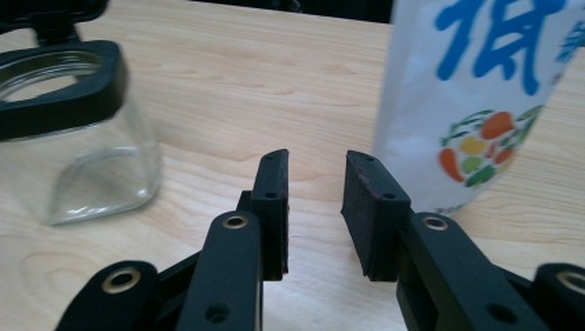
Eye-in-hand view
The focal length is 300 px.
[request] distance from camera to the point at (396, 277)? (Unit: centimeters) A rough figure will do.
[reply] Somewhere near 8 centimeters.
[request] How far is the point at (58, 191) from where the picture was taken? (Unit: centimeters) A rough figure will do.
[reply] The camera is 20 centimeters from the point at (58, 191).
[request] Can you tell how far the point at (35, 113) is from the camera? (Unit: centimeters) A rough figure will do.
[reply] Depth: 13 centimeters.
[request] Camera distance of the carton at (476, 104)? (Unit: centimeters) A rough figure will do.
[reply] Around 12 centimeters.
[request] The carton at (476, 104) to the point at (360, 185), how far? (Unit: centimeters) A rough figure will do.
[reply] Estimated: 6 centimeters.
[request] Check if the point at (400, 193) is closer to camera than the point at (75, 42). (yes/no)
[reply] yes
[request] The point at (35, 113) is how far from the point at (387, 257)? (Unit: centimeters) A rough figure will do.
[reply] Around 15 centimeters, point to point.
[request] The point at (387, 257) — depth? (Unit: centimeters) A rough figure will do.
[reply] Estimated at 8 centimeters.
